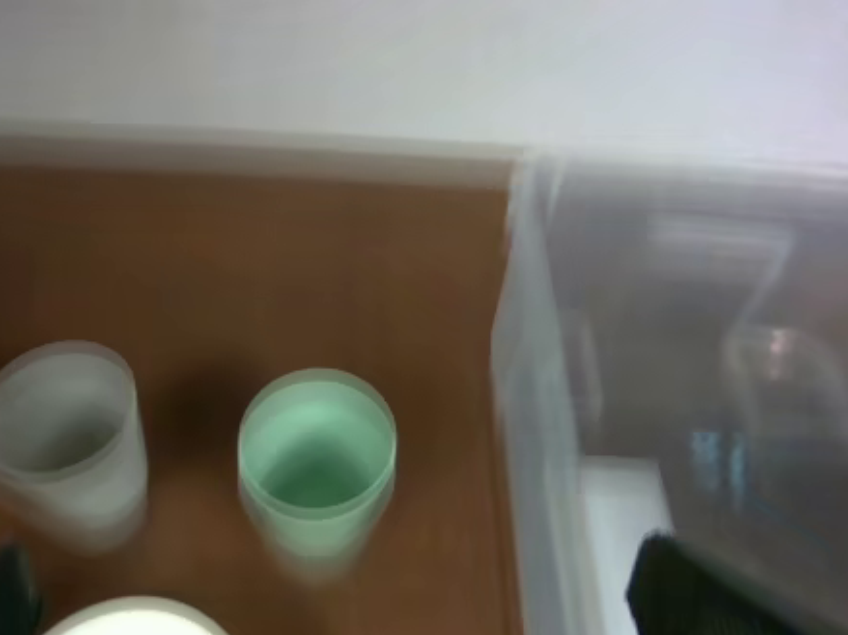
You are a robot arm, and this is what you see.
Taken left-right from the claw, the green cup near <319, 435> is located 0.011 m left.
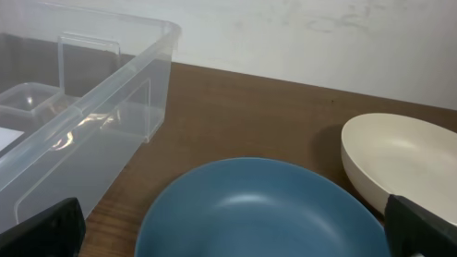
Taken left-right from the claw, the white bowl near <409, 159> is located 0.255 m right.
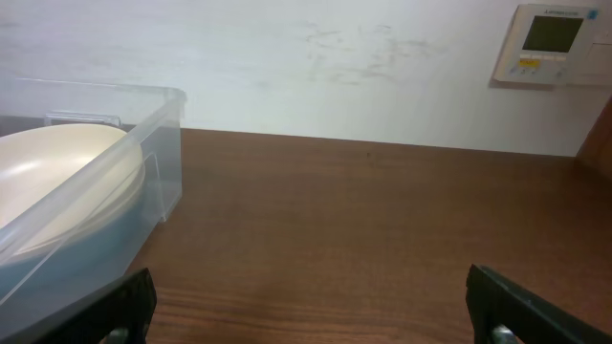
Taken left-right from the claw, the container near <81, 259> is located 0.172 m left.
